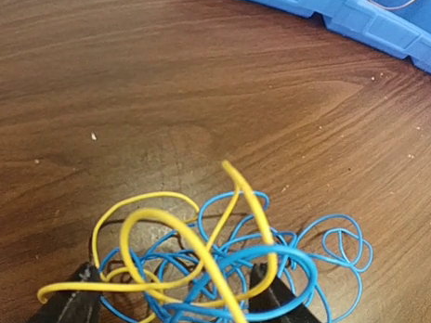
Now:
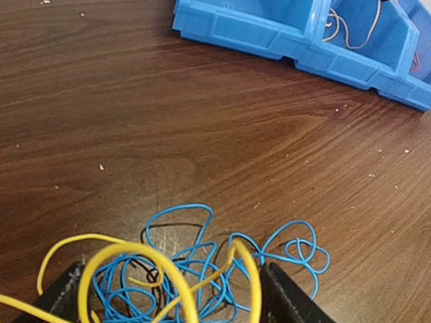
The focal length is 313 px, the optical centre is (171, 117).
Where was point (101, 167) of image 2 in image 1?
[93, 136]
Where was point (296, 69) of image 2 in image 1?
[328, 29]
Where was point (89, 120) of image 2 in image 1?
[82, 78]
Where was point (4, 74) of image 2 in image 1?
out of view
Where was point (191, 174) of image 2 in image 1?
[206, 146]
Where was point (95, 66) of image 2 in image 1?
[92, 15]
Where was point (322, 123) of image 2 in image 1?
[358, 92]
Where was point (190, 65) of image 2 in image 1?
[207, 17]
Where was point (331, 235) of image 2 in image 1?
[368, 226]
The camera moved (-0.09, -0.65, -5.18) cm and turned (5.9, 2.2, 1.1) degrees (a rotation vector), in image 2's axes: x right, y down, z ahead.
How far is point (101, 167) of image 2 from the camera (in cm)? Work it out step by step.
Same point in image 1: (93, 136)
Lens distortion: small
Corrected for the turn = (93, 136) rotated by (-5.9, -2.2, -1.1) degrees = (80, 171)
Shift in x = 80 - 101 = -21 px
Pixels from centre = 80 - 171 = -91 px
Depth = (focal length × move right - pixels from centre × move ahead) / shift = (313 × (-0.09) - (-91) × (-5.18)) / (-21) = (-28.17 - 471.38) / (-21) = -499.55 / (-21) = 23.8 cm
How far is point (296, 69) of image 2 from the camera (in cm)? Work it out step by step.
Same point in image 1: (328, 29)
Lens distortion: too large to triangulate
Estimated depth ≈ 37.3 cm
